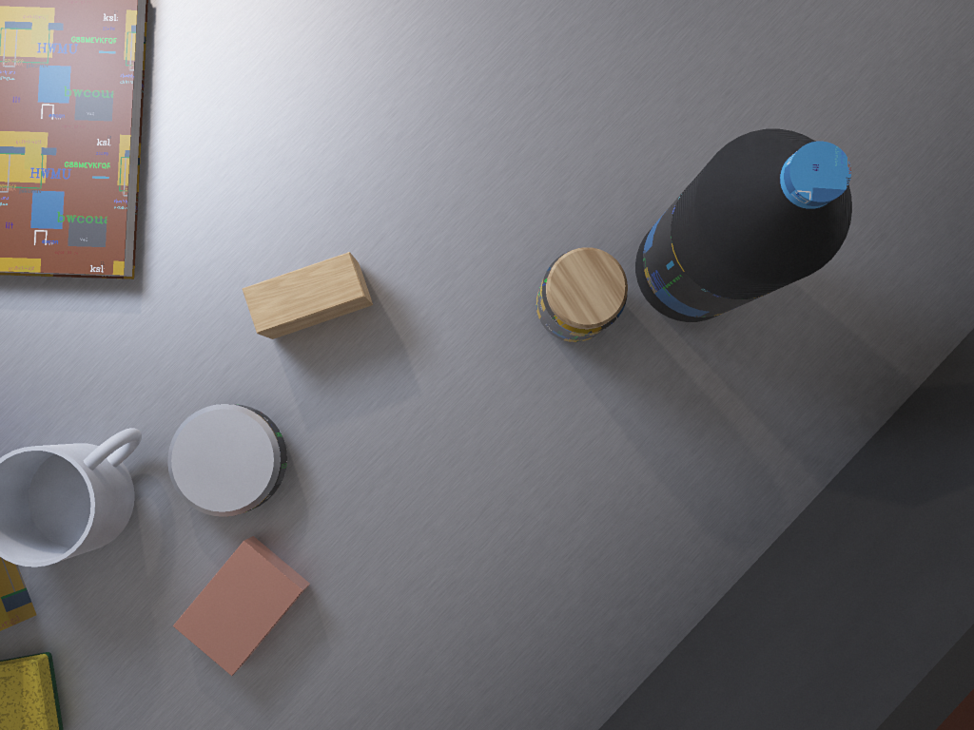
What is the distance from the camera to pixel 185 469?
0.756m

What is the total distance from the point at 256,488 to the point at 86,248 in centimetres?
22.8

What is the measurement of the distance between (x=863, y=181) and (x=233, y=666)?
61.7cm

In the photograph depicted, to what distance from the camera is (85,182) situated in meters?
0.779

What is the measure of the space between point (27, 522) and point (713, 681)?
20.57 inches

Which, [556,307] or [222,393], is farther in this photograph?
[222,393]

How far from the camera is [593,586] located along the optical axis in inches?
30.96

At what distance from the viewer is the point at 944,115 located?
80.6cm

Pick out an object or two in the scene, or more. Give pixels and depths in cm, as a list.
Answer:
- bottle (747,225): 53.8 cm
- jar (581,295): 69.0 cm

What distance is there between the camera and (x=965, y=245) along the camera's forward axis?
2.627 feet

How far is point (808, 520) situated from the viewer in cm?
76.1

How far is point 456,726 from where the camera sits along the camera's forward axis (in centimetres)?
78.1

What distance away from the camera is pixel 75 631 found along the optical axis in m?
0.784

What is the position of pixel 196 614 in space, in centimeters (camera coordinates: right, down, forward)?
(-21.8, 18.7, 75.4)

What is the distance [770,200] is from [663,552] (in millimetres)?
356

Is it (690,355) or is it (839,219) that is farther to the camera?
(690,355)

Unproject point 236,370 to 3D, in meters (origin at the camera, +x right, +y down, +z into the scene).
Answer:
(-0.198, 0.004, 0.795)

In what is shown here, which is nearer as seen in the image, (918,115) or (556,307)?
(556,307)
